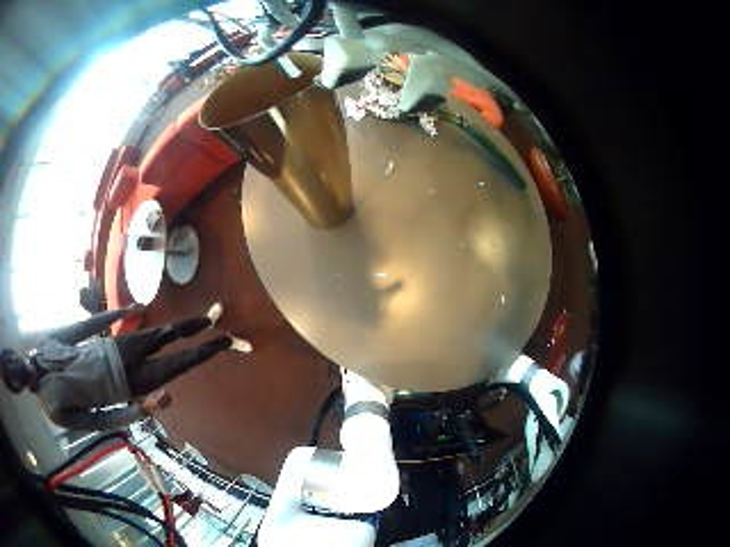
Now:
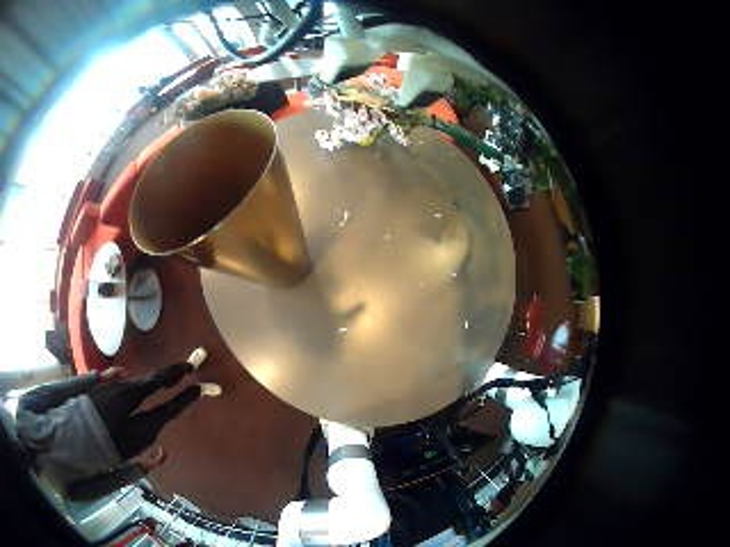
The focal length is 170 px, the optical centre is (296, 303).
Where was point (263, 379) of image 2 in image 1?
[295, 319]
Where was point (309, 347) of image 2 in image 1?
[344, 293]
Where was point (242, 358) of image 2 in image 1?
[276, 296]
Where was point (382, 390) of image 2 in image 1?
[410, 351]
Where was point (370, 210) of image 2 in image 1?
[416, 171]
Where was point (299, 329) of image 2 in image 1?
[337, 274]
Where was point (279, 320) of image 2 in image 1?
[318, 263]
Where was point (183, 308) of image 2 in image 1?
[219, 266]
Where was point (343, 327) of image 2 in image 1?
[381, 277]
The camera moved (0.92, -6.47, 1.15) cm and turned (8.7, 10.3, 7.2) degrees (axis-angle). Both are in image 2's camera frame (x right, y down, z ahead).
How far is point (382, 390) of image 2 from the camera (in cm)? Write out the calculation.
In image 1: (410, 351)
Lens distortion: too large to triangulate
Depth by eye ≈ 31.1 cm
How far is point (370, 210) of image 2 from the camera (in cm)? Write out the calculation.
In image 1: (416, 171)
Lens distortion: too large to triangulate
Depth by eye ≈ 31.3 cm
